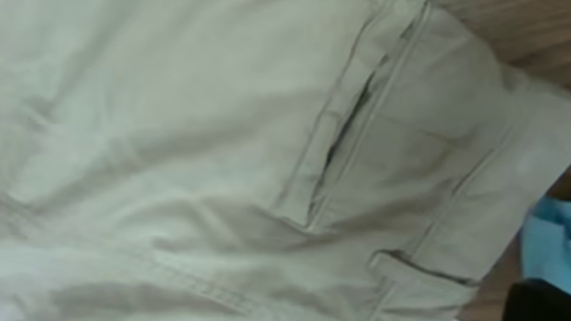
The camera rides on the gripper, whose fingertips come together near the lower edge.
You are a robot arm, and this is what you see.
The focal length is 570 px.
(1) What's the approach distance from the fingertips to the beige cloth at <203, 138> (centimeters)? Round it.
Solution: 21 cm in the pointing direction.
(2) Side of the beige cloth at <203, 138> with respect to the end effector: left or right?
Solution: left
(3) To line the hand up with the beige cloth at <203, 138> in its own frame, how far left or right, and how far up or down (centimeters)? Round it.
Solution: The gripper should go 3 cm to the left and 8 cm down.
